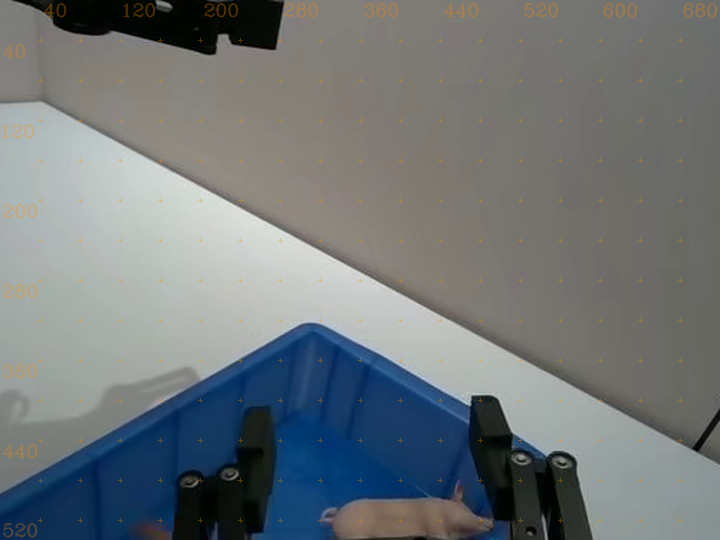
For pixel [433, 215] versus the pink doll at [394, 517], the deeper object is pixel [433, 215].
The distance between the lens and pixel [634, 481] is 40.7cm.
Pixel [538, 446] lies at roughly 42.0cm from the camera.
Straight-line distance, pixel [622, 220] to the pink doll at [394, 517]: 29.0cm.
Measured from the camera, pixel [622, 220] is 44.0cm away.
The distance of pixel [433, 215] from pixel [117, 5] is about 37.8cm.
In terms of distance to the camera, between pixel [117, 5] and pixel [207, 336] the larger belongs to pixel [207, 336].
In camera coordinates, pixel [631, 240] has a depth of 44.1cm.
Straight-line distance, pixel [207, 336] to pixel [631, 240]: 34.4cm.
